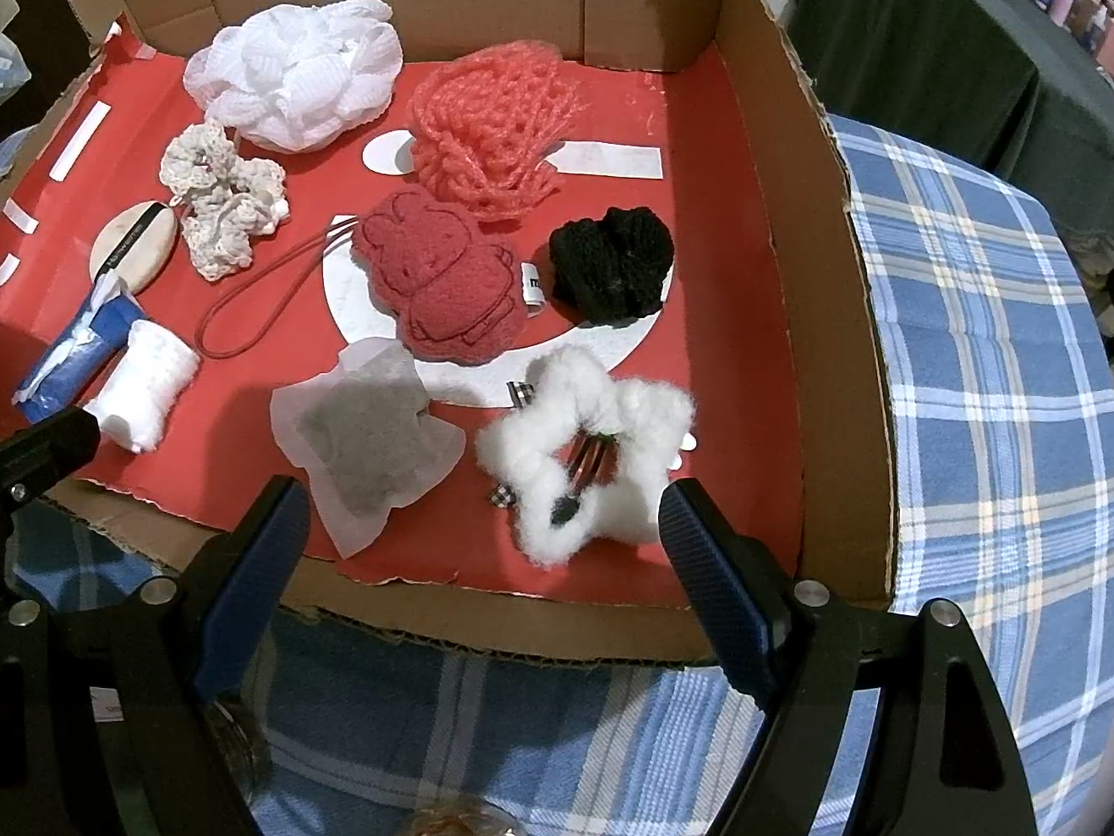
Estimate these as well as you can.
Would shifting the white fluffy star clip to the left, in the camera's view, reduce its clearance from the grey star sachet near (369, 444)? Yes
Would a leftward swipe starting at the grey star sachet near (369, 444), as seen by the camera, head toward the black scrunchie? No
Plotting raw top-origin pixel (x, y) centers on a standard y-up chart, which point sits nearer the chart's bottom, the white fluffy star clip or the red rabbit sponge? The red rabbit sponge
